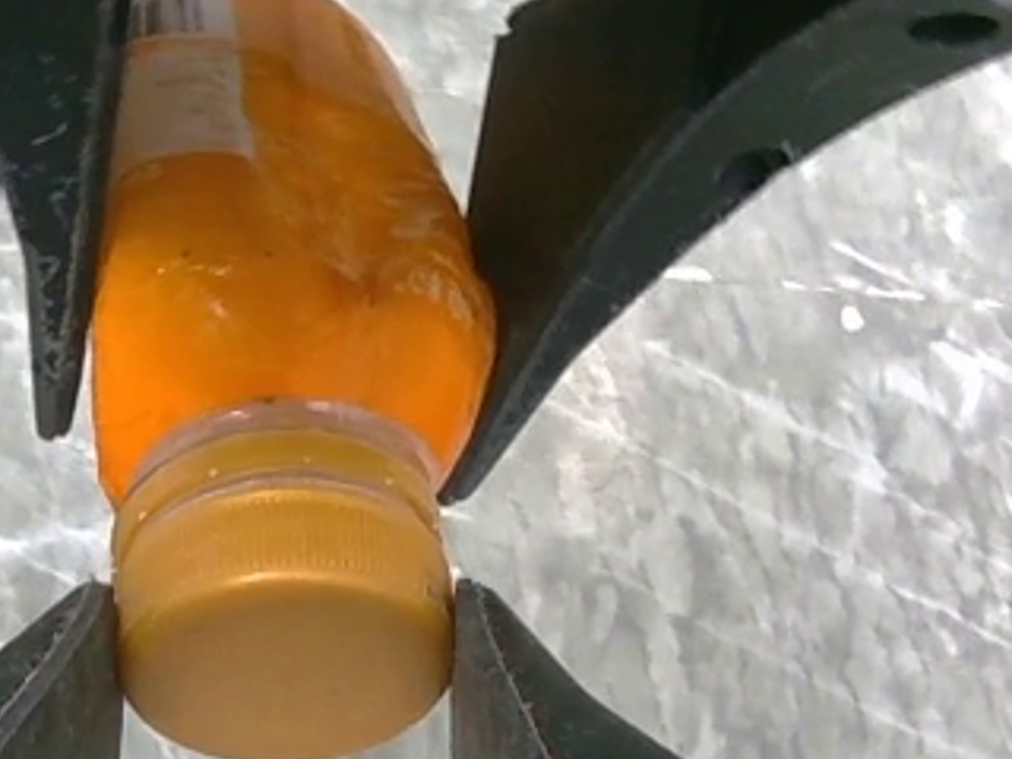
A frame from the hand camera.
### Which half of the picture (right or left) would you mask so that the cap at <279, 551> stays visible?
right

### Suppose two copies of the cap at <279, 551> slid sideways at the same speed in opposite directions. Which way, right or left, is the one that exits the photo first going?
left

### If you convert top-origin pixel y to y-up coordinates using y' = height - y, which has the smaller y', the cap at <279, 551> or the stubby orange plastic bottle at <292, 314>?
the cap

